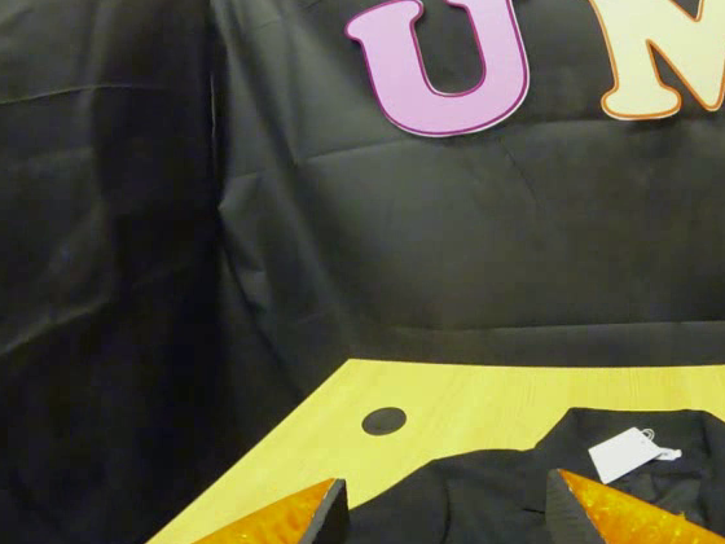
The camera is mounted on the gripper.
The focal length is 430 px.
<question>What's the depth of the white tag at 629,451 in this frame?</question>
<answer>Looking through the camera, the white tag at 629,451 is about 30.3 cm away.</answer>
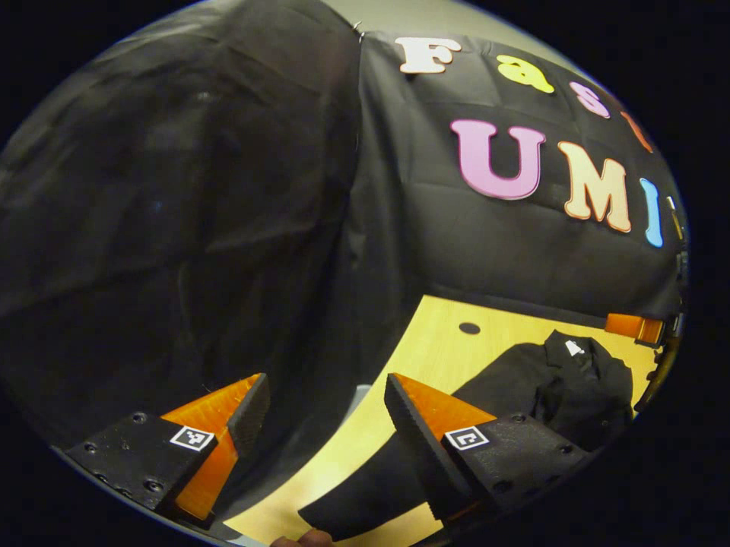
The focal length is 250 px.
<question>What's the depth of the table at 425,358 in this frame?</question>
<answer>Looking through the camera, the table at 425,358 is about 37.4 cm away.</answer>
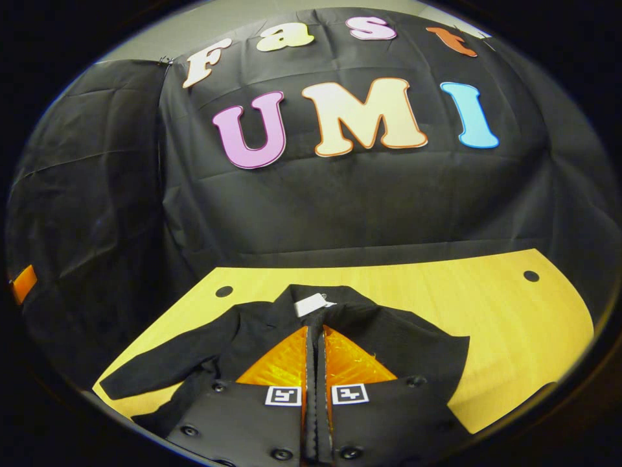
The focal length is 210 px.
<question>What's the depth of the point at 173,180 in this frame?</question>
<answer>Looking through the camera, the point at 173,180 is about 82.3 cm away.</answer>
